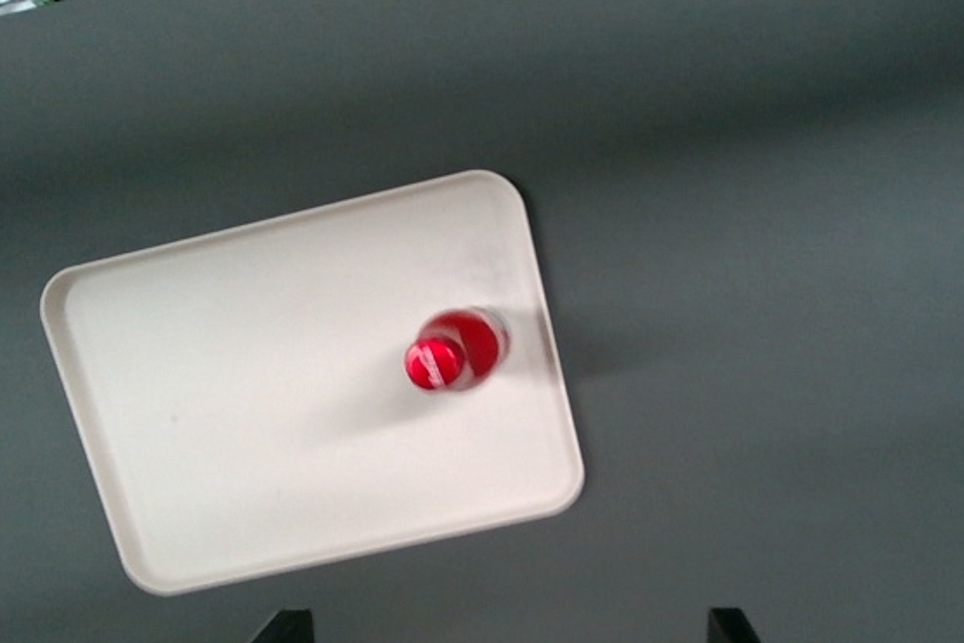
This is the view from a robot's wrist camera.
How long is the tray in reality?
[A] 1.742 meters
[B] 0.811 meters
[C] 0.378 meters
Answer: [C] 0.378 meters
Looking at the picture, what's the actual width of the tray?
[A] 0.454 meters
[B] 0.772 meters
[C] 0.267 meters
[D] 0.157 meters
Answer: [C] 0.267 meters
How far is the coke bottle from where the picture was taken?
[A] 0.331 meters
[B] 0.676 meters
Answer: [A] 0.331 meters
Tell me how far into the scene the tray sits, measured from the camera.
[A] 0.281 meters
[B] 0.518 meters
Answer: [B] 0.518 meters
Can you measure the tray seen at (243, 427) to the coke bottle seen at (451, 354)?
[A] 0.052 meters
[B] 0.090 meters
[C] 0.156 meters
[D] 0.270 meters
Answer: [D] 0.270 meters
